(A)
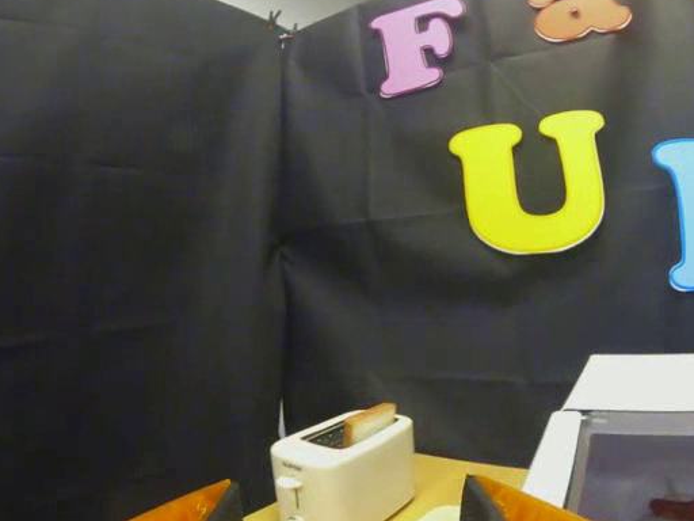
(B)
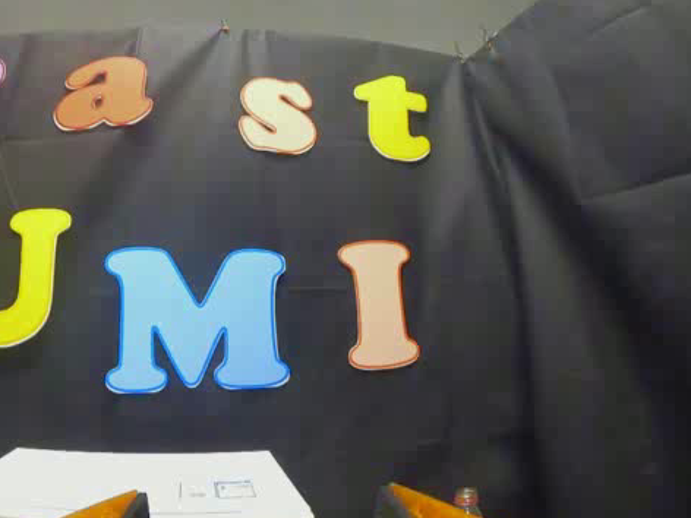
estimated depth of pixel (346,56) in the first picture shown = 104.8 cm
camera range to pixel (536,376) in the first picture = 72.0 cm
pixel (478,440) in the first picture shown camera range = 75.6 cm
